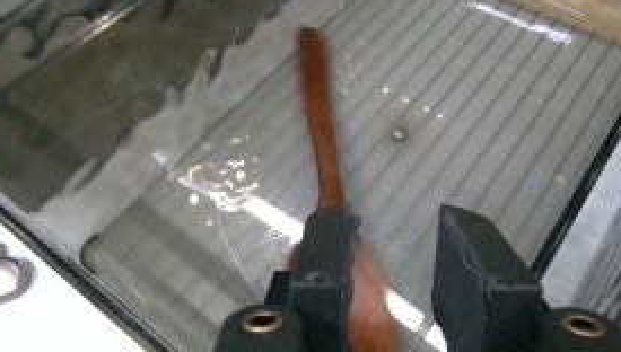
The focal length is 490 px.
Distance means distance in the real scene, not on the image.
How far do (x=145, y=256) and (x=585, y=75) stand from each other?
0.705 feet

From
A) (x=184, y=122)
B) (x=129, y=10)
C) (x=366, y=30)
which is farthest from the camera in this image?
(x=366, y=30)

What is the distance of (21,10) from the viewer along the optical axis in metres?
0.169

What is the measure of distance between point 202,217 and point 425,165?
9.8 cm

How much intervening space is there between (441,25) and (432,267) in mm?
139

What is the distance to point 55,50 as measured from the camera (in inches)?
7.05

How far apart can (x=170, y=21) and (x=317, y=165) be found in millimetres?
84

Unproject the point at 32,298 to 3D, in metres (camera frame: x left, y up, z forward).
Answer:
(0.108, -0.048, 0.195)

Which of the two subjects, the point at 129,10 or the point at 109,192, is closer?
the point at 129,10

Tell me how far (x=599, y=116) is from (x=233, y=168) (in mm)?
166

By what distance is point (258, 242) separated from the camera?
0.657ft

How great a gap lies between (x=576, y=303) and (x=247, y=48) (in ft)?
0.611

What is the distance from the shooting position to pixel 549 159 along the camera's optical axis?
205mm

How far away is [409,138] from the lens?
22.1 centimetres

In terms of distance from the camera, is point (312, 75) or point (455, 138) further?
point (312, 75)

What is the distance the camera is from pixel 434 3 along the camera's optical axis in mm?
271

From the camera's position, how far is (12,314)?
0.631 ft

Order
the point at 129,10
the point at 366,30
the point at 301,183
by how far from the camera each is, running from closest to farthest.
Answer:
the point at 129,10
the point at 301,183
the point at 366,30

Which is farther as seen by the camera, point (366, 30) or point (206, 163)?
point (366, 30)

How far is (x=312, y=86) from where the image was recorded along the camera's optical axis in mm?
236

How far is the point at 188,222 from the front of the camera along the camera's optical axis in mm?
208

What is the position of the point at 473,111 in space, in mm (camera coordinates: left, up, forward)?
(-76, 30, 225)

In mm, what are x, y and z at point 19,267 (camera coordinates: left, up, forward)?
(116, -37, 201)
